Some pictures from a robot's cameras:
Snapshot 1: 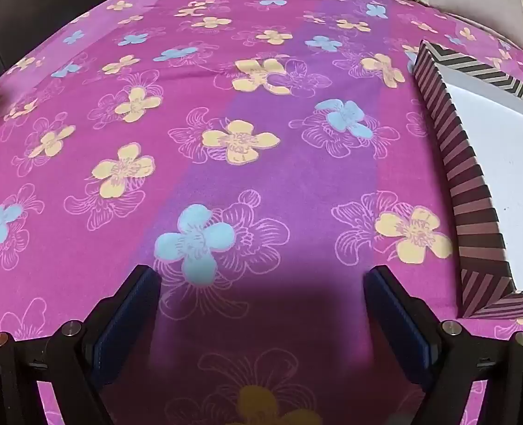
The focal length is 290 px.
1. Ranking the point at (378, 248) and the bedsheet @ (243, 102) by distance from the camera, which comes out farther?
Between the point at (378, 248) and the bedsheet @ (243, 102), the greater distance from the camera belongs to the bedsheet @ (243, 102).
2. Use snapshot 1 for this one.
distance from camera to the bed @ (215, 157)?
The camera is separated from the bed @ (215, 157) by 6.2 inches.
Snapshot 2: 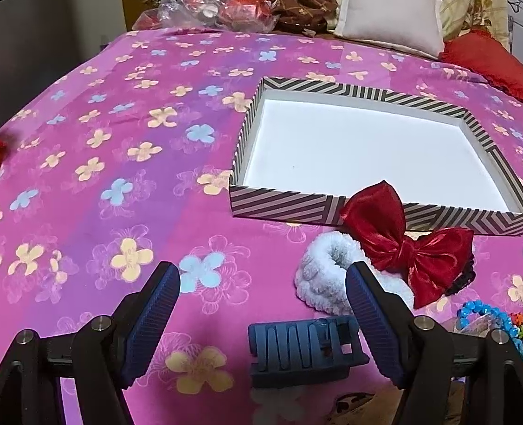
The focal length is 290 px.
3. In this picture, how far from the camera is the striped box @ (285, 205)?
The camera is separated from the striped box @ (285, 205) by 9.0 inches.
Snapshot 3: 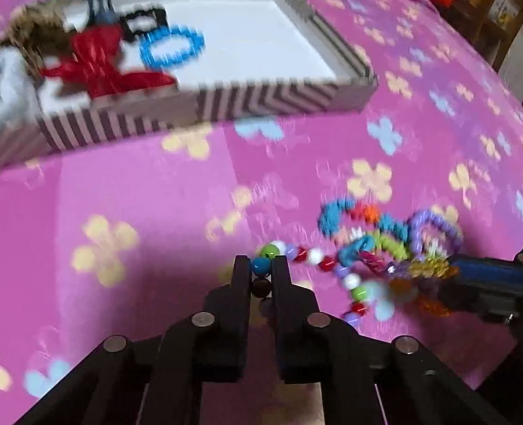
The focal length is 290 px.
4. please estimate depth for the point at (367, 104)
The point at (367, 104) has a depth from the camera of 9.5 inches.
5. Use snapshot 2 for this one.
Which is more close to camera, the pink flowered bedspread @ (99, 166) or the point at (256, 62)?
Of the two, the pink flowered bedspread @ (99, 166) and the point at (256, 62), the one nearest the camera is the pink flowered bedspread @ (99, 166).
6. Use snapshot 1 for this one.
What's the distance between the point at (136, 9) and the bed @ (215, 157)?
The vector from the point at (136, 9) to the bed @ (215, 157) has a length of 14.5 inches.
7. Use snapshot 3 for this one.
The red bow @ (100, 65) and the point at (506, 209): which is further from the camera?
Ranking the red bow @ (100, 65) and the point at (506, 209) by depth, the farther comes out as the point at (506, 209).
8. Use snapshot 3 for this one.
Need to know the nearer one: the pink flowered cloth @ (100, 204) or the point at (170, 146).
Looking at the pink flowered cloth @ (100, 204) and the point at (170, 146), the camera sits closer to the pink flowered cloth @ (100, 204).
